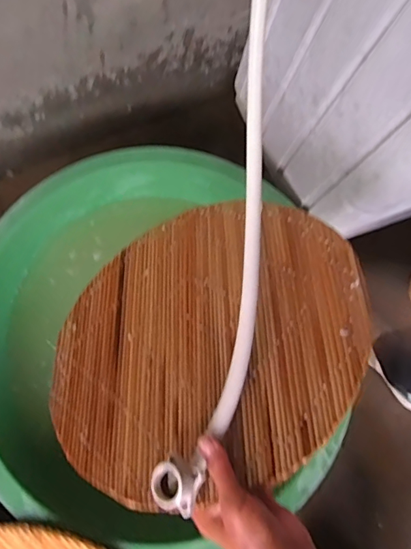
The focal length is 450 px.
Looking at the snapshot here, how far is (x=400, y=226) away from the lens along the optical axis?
3.320 ft

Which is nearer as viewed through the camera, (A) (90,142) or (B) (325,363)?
(B) (325,363)

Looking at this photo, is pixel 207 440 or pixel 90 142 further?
pixel 90 142

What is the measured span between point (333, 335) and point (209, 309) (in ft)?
0.493

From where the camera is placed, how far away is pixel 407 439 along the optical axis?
1063 millimetres

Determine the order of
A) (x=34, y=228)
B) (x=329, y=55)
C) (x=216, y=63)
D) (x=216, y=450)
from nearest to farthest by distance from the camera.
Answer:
(x=216, y=450)
(x=329, y=55)
(x=34, y=228)
(x=216, y=63)

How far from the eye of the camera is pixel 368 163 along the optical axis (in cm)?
68.9

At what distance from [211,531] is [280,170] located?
0.744 metres

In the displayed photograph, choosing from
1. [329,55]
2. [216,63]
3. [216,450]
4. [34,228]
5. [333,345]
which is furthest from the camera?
[216,63]

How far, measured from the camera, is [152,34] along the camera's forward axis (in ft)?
2.616

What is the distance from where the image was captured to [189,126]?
114.6cm

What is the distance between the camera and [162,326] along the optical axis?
566 mm

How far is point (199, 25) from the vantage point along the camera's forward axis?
825mm

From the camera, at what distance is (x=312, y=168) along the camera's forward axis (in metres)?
0.847

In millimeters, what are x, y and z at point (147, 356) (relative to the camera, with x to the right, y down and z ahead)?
(-72, 96, 545)

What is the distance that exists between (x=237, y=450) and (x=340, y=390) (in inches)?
4.35

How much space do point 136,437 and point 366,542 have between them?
0.741 m

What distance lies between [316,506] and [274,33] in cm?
92.3

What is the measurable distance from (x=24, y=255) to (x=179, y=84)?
53.0 centimetres

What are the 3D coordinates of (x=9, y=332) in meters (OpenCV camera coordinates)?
(-0.400, 0.114, 0.893)

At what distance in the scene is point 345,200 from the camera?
781mm

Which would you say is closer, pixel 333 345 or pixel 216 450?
pixel 216 450

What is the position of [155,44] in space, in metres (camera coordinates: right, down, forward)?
(-0.098, -0.452, 0.821)
